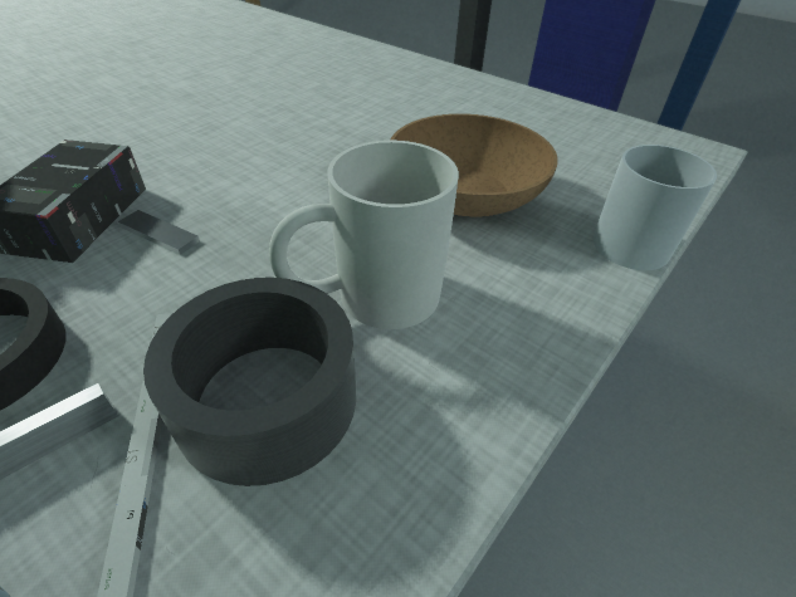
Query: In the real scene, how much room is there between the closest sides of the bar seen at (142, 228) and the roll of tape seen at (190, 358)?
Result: 10.5cm.
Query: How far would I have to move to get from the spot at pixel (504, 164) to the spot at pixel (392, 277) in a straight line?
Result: 22.3cm.
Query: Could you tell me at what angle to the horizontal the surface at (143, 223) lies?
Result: 0 degrees.
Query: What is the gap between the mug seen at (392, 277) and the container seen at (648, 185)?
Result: 13.2cm.
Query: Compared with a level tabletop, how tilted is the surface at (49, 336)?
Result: 90 degrees.
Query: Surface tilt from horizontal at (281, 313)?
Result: 90 degrees.
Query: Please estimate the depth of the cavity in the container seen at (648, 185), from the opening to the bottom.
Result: 6.8cm.
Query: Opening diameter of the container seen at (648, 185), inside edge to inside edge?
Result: 5.7cm.
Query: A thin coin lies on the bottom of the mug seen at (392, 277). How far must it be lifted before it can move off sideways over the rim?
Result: 8.8cm.
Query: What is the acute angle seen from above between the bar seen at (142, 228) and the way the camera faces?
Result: 62 degrees.
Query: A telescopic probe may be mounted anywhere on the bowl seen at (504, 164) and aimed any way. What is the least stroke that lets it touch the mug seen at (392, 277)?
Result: 3.7cm.
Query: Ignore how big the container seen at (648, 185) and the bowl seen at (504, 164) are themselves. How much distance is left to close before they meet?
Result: 4.3cm.
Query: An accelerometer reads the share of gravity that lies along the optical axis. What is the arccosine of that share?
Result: 46 degrees.
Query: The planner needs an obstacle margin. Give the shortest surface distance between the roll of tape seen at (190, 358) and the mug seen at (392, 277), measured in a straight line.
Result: 0.5cm.
